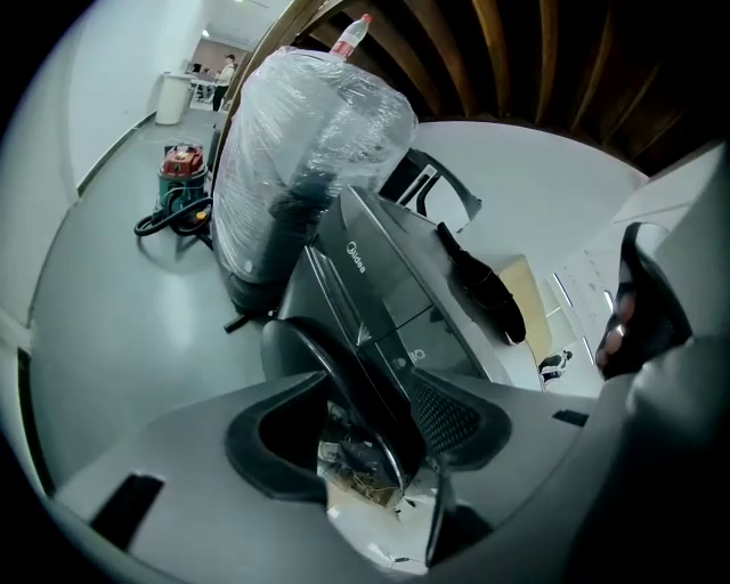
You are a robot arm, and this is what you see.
Please give distance of pixel (395, 371) from pixel (459, 191). Use centimeters. Use a full sentence. -> In the real scene, pixel (395, 371) and pixel (459, 191) are separated by 104.7 cm, point to point.
What's the 3D distance pixel (392, 332) to pixel (441, 349), in centimeters? Tell me briefly. -> Between pixel (392, 332) and pixel (441, 349), the distance is 5.8 cm.
I'd like the distance from the camera to pixel (459, 191). Use centimeters. Tell me briefly. -> Looking through the camera, pixel (459, 191) is about 83.8 cm away.
Guess how far pixel (395, 371) is from the lens. Use centimeters. Use a full sentence. -> The distance between the camera and pixel (395, 371) comes out to 19.3 cm.
Less than 38 cm between the lens and pixel (399, 386)? True or false? -> True.
Camera-to-pixel (245, 241) range, in centimeters? Use a full sentence. -> From where the picture was taken, pixel (245, 241) is about 53.9 cm away.
Judging from the image, how far is pixel (245, 241) from pixel (391, 222), in centimeters? Use a full sentence. -> Pixel (391, 222) lies at a distance from pixel (245, 241) of about 57.6 cm.
